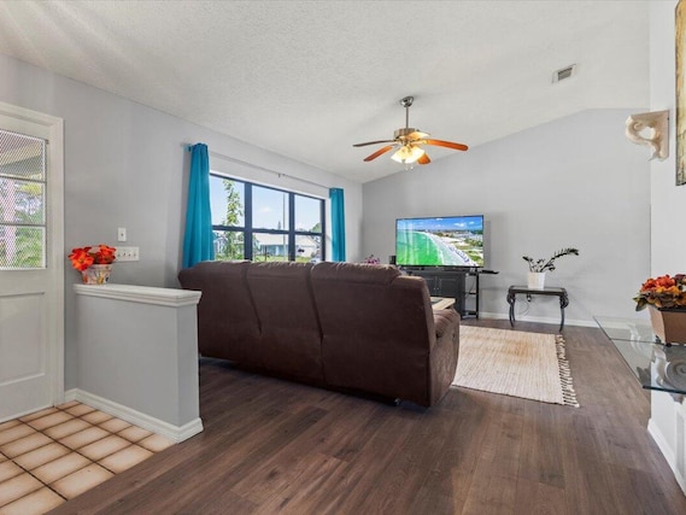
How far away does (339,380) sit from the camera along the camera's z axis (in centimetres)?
261

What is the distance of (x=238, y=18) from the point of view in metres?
2.29

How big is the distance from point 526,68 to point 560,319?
3563 millimetres

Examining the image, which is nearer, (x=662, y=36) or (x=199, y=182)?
(x=662, y=36)

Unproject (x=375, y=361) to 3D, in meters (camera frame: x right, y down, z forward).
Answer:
(0.21, 0.68, 2.44)

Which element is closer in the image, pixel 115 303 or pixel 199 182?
pixel 115 303

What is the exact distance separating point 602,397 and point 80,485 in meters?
3.29

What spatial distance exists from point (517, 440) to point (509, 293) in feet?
11.5

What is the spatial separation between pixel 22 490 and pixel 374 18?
3.30 m

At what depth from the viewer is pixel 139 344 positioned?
2196mm

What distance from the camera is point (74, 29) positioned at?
2.14m

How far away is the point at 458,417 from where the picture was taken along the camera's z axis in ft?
7.85

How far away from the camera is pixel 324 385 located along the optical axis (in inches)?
111

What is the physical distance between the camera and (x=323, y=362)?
2647 mm

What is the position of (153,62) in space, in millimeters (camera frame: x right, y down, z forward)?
(-1363, -1403, 2578)

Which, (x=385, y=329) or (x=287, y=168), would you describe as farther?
(x=287, y=168)

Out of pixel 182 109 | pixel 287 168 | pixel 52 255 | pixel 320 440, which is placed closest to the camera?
pixel 320 440

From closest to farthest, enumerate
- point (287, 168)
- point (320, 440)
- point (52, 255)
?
point (320, 440)
point (52, 255)
point (287, 168)

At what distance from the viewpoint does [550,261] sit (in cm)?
545

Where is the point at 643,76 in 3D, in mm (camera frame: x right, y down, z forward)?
(3258, -1971, 4159)

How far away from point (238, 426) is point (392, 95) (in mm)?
3270

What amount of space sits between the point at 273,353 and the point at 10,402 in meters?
1.72

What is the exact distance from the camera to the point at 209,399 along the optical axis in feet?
8.44
